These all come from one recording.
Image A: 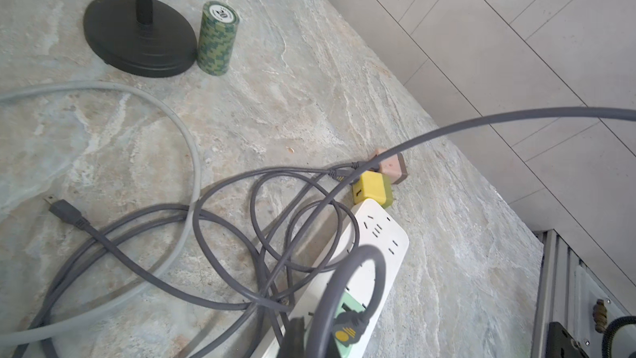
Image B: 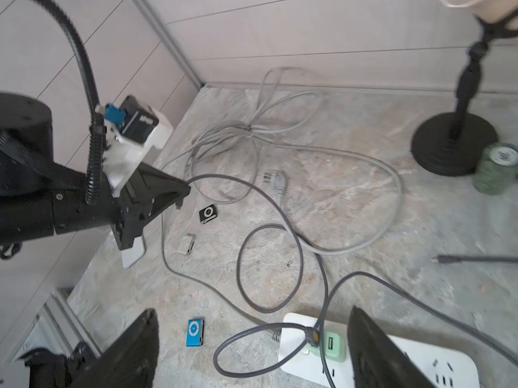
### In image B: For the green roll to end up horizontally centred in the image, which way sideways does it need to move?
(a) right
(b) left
b

